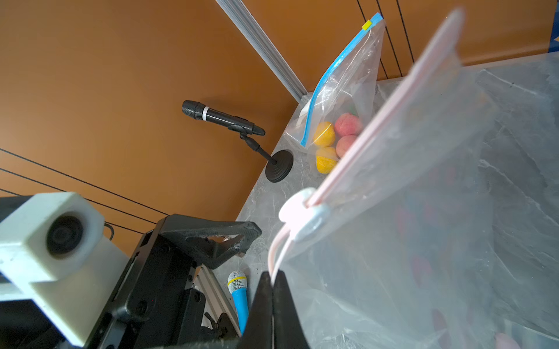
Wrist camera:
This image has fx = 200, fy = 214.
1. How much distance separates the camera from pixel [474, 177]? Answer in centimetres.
31.9
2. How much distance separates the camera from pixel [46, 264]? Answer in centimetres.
9.4
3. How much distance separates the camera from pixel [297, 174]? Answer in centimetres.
60.5
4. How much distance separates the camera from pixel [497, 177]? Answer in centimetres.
30.1
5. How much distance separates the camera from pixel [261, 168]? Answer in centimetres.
78.0
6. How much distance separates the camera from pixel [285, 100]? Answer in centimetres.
80.1
